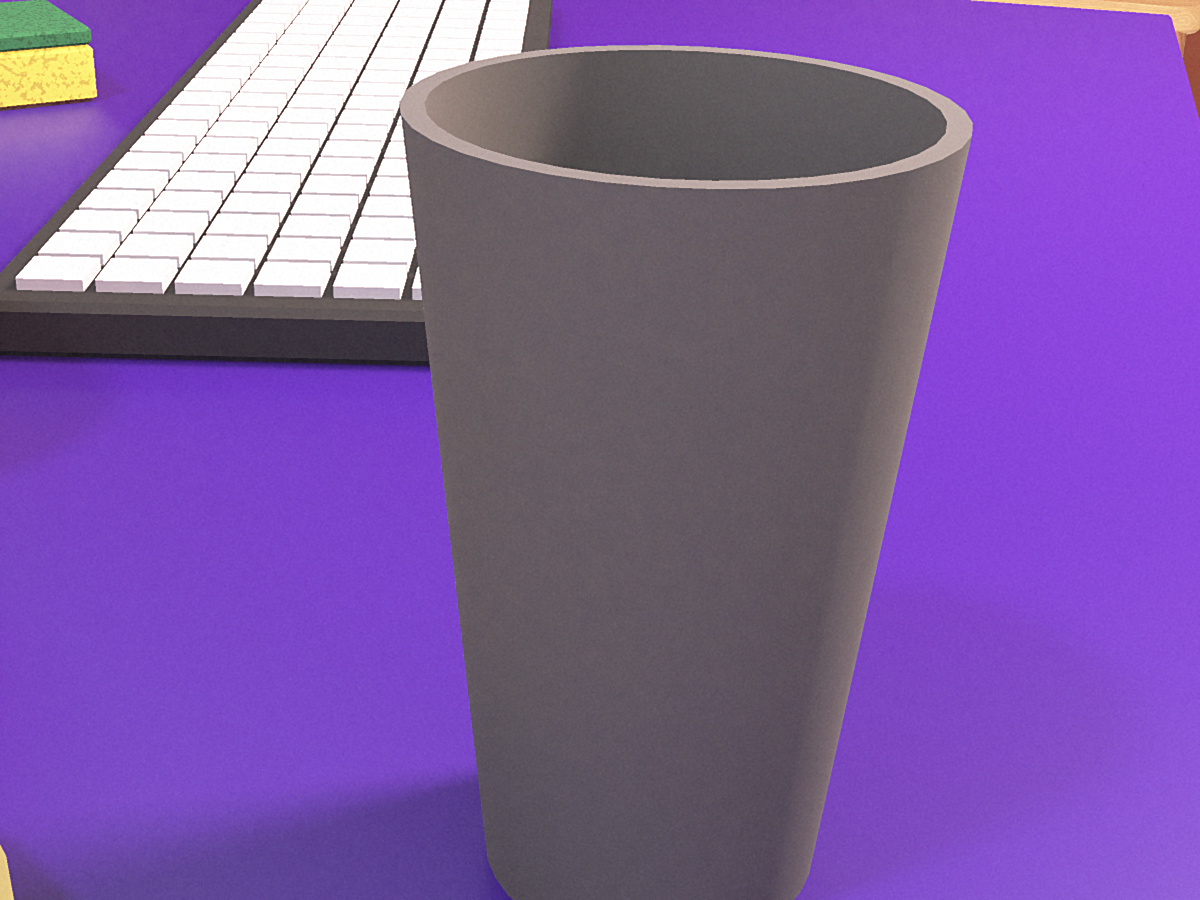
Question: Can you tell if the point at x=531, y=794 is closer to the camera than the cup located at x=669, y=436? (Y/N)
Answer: N

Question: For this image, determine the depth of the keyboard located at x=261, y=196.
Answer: 48.0 cm or so.

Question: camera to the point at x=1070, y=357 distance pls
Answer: About 43.4 cm.

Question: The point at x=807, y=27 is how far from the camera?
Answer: Roughly 79.5 cm.

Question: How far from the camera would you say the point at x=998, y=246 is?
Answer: It's about 51.3 cm away.

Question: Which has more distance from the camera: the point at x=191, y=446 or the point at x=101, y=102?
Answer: My answer is the point at x=101, y=102.

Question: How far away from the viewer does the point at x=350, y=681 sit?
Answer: It's about 29.2 cm away.

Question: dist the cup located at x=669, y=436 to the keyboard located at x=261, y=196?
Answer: Approximately 31.2 cm.

